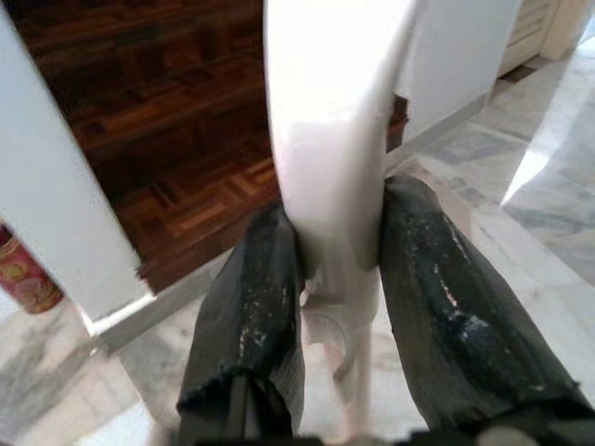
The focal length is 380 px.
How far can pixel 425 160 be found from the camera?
127.3 cm

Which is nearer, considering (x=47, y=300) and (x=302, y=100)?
(x=302, y=100)

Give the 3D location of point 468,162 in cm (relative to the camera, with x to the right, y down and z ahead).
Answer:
(56.8, -18.9, 125.6)

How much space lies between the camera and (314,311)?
0.315 ft

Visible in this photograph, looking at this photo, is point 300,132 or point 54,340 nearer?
point 300,132

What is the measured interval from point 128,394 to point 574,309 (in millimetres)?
991

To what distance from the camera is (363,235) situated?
80mm

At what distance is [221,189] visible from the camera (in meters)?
0.939

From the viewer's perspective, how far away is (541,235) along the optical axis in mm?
1006

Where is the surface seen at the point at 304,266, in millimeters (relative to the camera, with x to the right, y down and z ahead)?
(1, 11, 87)

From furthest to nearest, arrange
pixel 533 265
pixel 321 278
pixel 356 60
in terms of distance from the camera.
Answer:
pixel 533 265 → pixel 321 278 → pixel 356 60

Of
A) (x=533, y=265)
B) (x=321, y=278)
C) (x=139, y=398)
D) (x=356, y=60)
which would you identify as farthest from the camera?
(x=533, y=265)

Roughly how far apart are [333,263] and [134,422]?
2.760 ft

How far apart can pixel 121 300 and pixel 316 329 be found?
0.820 metres

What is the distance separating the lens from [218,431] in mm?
62

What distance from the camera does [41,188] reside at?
1.969ft

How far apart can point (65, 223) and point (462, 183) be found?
1066 mm

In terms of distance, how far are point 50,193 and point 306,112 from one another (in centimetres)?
68.2

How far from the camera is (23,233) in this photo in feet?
2.032

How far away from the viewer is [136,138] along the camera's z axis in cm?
86.6

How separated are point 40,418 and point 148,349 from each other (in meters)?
0.231

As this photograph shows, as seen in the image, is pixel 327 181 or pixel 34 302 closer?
pixel 327 181

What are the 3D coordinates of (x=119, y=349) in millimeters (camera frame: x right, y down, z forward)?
(-404, 297, 850)
